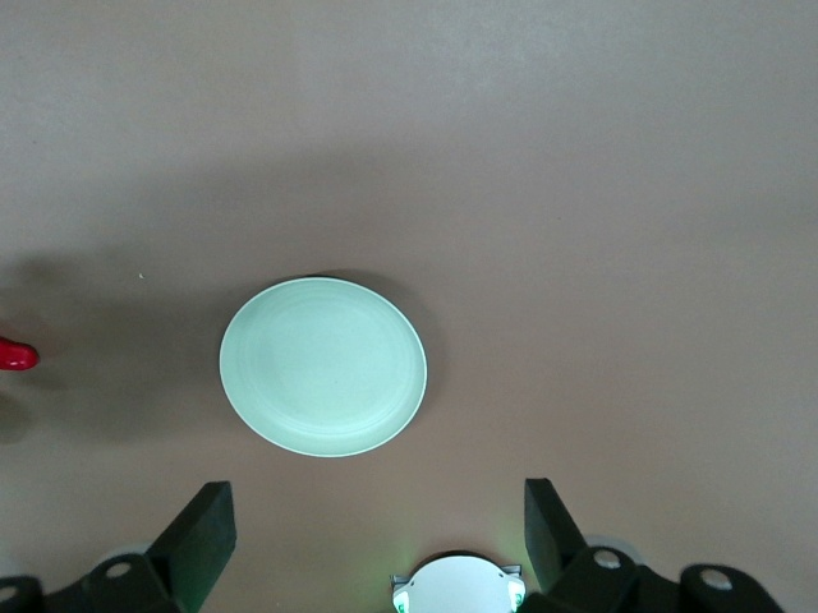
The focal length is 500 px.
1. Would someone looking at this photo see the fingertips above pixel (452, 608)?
Yes.
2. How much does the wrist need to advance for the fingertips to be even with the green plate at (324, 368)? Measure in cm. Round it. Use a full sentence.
In the gripper's forward direction, the gap from the tips to the green plate at (324, 368) measures 39 cm.
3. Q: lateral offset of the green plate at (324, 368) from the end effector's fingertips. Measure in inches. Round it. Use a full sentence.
Taken left-right from the claw, the green plate at (324, 368) is located 3 in left.
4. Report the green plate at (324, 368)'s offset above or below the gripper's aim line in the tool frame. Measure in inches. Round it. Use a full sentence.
In the end effector's frame, the vertical correction needed to align with the green plate at (324, 368) is 2 in down.
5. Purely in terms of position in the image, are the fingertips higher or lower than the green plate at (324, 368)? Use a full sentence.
In the image, the fingertips appear lower than the green plate at (324, 368).
